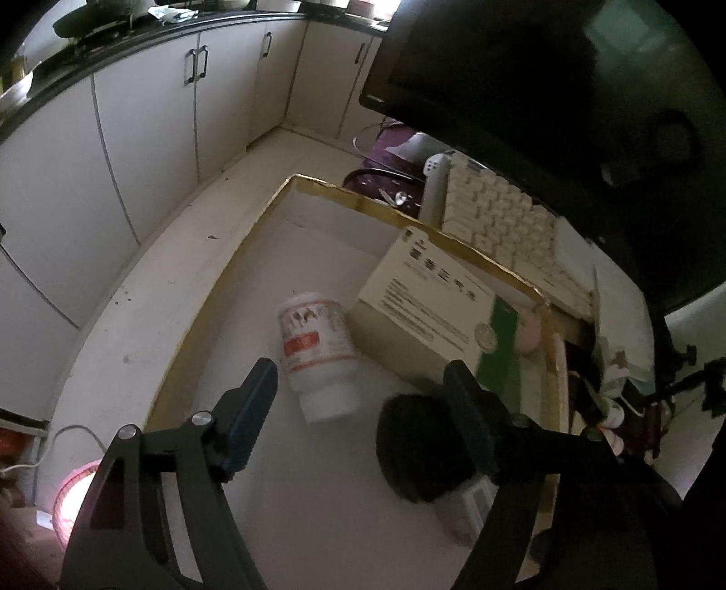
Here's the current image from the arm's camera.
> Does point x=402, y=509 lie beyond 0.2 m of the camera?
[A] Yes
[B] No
B
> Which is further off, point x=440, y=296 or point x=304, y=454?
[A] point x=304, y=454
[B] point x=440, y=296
B
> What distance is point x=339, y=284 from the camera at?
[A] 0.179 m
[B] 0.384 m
A
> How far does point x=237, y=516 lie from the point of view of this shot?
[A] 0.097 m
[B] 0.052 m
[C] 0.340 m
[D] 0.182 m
A
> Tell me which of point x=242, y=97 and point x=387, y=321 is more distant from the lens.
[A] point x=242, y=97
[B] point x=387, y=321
A
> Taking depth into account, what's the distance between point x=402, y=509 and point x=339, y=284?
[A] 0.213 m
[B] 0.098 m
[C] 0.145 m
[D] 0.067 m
C
